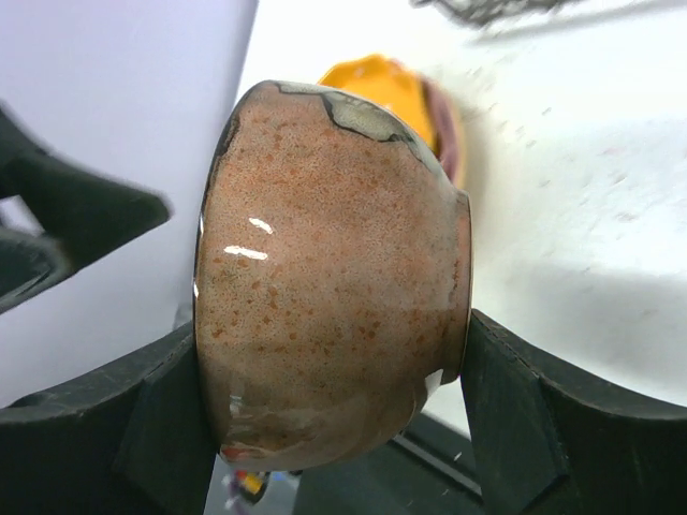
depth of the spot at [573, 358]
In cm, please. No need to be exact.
Roughly 26 cm.
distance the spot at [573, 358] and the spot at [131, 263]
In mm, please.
It comes to 616 mm.
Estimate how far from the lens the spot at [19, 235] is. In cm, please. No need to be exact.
Roughly 17 cm.
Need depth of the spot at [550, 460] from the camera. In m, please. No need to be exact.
0.08 m from the camera.
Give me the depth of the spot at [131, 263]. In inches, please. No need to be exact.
Around 27 in.
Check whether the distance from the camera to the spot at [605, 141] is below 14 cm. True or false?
False
